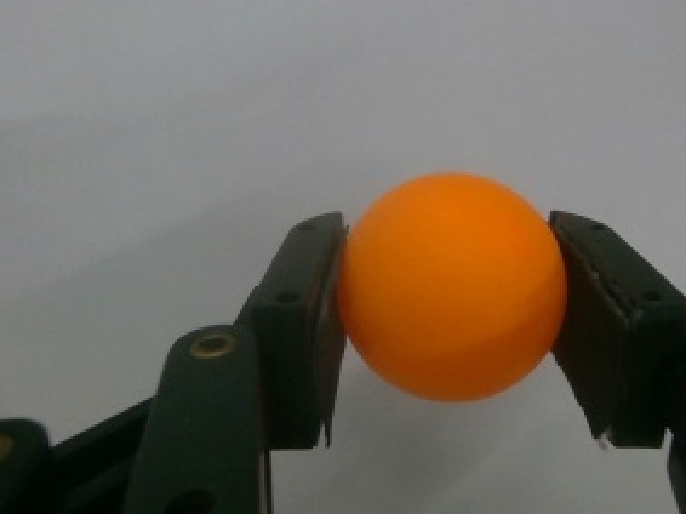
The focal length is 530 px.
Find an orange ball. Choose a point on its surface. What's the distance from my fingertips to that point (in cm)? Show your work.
Where the fingertips would meet: pixel (443, 253), depth ≈ 11.2 cm
Orange ball: pixel (454, 270), depth ≈ 6.9 cm
Ahead = object depth - fingertip depth = 6.9 - 11.2 = -4.3 cm
Right of the fingertips ≈ -0.3 cm
Down from the fingertips ≈ 0.0 cm
Total distance = √(ahead² + right² + down²) = √((-4.3)² + (-0.3)² + 0.0²) = 4.3 cm
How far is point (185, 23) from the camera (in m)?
0.197
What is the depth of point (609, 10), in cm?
25.2
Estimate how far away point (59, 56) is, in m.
0.179
